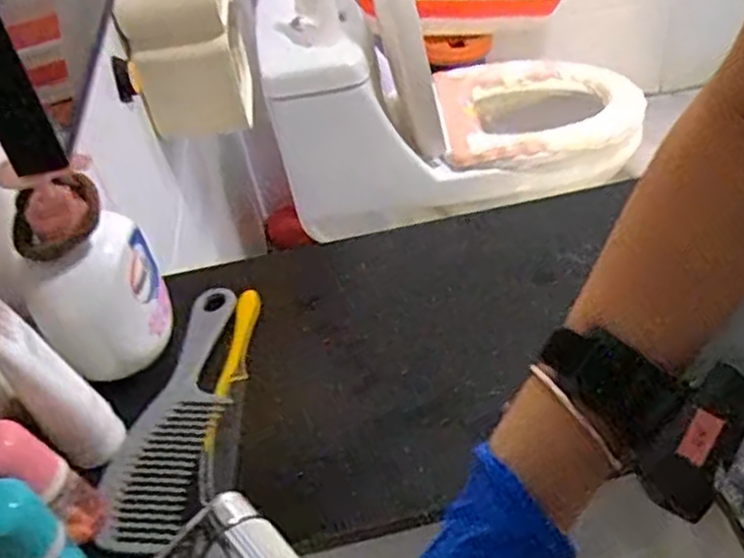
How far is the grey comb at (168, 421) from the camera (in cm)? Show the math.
Opposite edges: (210, 289), (126, 554)
Real size parallel to the image plane ≈ 19.0 cm
Size in pixels = √((210 - 126)² + (554 - 289)²) = 278 px
Focal length ≈ 750 px
Distance from the camera = focal length · real size / size in pixels = 750 · 19.0 / 278 = 51.3 cm
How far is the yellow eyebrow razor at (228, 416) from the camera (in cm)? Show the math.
Opposite edges: (245, 290), (214, 497)
Real size parallel to the image plane ≈ 14.8 cm
Size in pixels = √((245 - 214)² + (497 - 290)²) = 209 px
Distance from the camera = focal length · real size / size in pixels = 750 · 14.8 / 209 = 53.1 cm
